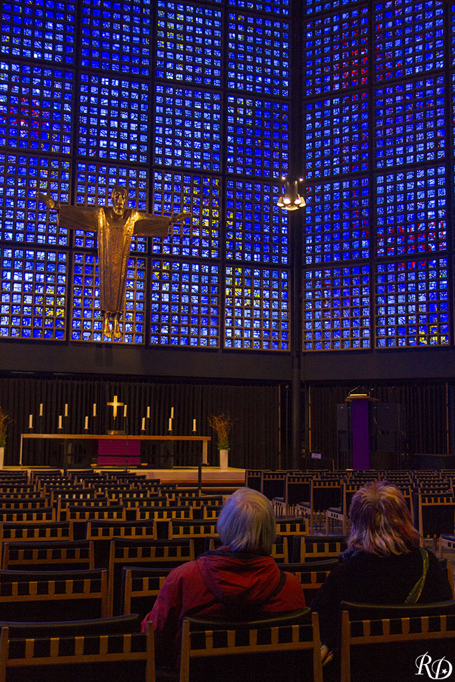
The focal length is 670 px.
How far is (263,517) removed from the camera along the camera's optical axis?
9.00 feet

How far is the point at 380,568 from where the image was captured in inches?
121

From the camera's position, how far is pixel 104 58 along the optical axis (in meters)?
22.6

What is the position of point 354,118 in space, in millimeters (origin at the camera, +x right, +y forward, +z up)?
(4515, 23797, 7924)

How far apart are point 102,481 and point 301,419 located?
13811 millimetres

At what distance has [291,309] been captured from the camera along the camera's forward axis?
2361 centimetres

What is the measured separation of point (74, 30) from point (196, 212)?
7.28 meters

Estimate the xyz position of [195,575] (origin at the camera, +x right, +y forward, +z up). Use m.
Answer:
(-0.13, 2.66, -0.93)

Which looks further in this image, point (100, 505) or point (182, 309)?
point (182, 309)

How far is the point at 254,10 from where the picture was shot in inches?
960

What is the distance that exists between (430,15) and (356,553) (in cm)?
2426

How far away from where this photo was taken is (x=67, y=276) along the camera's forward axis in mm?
21484

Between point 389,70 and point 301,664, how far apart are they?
24.1 meters

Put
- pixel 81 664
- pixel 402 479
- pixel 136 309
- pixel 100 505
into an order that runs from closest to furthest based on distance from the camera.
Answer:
pixel 81 664, pixel 100 505, pixel 402 479, pixel 136 309

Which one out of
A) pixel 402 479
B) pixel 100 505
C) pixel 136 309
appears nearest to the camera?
pixel 100 505

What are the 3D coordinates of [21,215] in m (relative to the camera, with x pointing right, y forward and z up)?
(-6.60, 21.39, 4.03)

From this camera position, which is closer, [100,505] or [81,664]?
[81,664]

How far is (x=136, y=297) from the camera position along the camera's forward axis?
2211 centimetres

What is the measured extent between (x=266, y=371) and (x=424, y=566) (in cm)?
1992

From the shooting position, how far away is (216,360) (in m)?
22.6

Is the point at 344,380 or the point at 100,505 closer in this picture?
the point at 100,505

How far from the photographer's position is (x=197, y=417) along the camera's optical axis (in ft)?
75.9

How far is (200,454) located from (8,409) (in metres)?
9.54
